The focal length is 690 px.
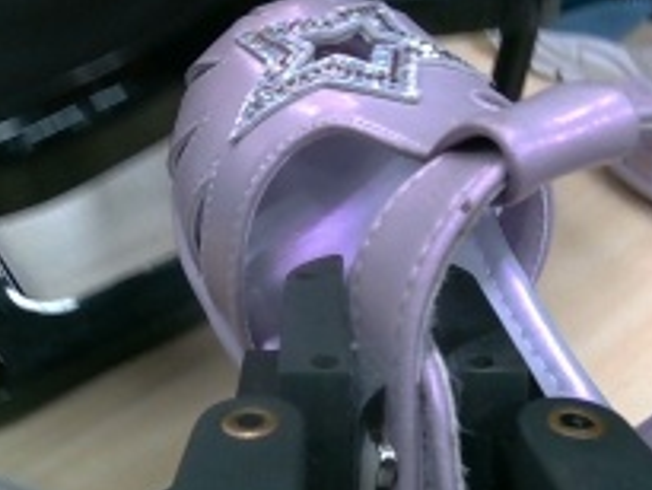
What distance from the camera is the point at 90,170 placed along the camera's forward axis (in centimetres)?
16.6

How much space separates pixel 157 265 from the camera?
0.26 m

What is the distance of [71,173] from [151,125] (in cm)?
2.3

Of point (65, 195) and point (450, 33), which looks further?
point (450, 33)

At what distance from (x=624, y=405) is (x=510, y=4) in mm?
145

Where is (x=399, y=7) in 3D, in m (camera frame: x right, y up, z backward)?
(0.023, 0.076, -0.227)

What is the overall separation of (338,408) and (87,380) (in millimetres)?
178

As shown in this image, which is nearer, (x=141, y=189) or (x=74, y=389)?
(x=74, y=389)

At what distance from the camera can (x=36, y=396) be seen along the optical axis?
219 mm

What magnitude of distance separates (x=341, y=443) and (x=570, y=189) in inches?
11.23

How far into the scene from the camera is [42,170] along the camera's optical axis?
0.521 ft

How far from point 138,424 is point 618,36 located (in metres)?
0.34

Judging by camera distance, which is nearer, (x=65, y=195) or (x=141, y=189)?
(x=65, y=195)

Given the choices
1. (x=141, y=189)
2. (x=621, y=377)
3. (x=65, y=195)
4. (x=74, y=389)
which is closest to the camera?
(x=65, y=195)

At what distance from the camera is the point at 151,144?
0.578ft

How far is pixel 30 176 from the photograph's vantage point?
0.16 meters

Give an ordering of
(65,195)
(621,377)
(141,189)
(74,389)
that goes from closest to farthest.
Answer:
1. (65,195)
2. (74,389)
3. (621,377)
4. (141,189)

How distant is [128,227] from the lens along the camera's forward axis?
28.9cm

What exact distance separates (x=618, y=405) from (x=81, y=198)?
0.23 meters

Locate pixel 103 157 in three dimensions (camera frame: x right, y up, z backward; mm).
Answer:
(-54, 21, -166)

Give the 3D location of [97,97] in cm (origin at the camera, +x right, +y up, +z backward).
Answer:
(-5.5, 3.5, -16.5)

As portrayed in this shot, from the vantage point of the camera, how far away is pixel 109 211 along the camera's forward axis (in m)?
0.29

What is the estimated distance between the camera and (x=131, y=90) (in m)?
0.17
